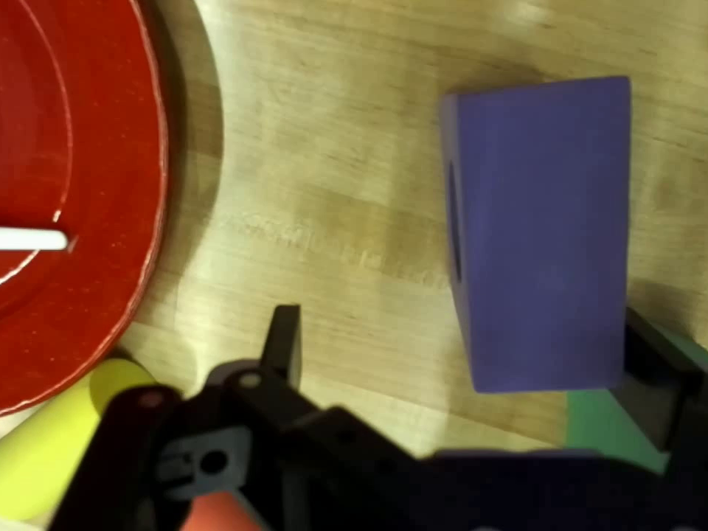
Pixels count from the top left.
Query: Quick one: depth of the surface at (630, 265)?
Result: The camera is 20.1 centimetres from the surface at (630, 265).
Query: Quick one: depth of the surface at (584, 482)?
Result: The camera is 8.9 centimetres from the surface at (584, 482).
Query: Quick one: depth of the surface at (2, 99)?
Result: The camera is 20.6 centimetres from the surface at (2, 99).
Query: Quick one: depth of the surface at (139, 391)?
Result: The camera is 10.5 centimetres from the surface at (139, 391).
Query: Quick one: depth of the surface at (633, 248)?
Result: The camera is 19.9 centimetres from the surface at (633, 248).
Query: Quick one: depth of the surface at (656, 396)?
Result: The camera is 13.1 centimetres from the surface at (656, 396).
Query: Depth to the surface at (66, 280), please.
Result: Roughly 21.5 centimetres.
